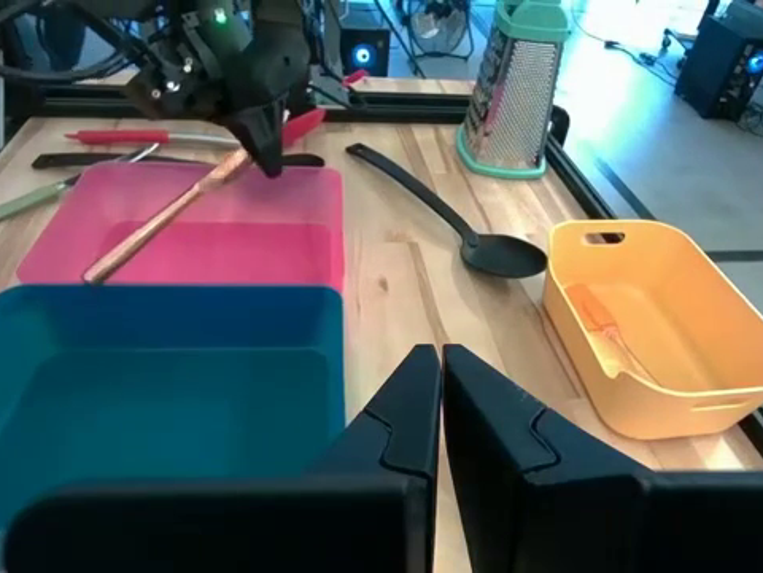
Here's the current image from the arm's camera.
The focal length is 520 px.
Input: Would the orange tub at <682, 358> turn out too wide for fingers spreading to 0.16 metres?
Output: yes
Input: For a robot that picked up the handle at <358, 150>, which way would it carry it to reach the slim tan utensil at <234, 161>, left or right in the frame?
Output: left
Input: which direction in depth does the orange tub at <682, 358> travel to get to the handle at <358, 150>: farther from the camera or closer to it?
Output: farther
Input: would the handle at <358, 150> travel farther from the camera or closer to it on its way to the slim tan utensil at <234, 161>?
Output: closer
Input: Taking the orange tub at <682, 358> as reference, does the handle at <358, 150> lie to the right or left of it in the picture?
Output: left
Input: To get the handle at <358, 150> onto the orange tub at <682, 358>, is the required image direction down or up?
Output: down
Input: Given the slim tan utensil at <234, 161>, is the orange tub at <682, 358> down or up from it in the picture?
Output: down
